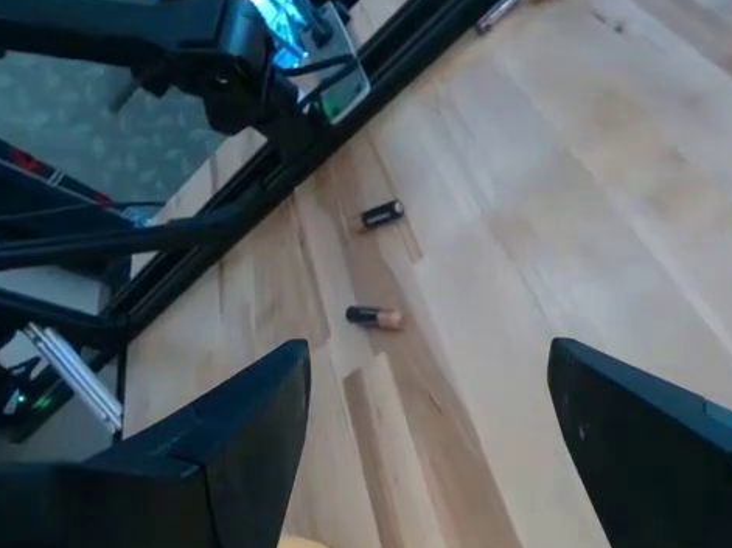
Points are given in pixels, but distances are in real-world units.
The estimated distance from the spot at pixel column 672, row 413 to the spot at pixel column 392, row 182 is 367 millimeters.
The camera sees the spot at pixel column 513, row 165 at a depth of 344 millimeters.
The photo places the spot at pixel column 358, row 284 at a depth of 404 millimeters.
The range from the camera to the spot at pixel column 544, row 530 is 249 millimeters.
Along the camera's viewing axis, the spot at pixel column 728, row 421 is 66 millimeters out.
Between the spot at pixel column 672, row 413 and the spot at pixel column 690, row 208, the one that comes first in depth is the spot at pixel column 672, row 413.
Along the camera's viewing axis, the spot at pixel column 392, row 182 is 421 millimeters out.
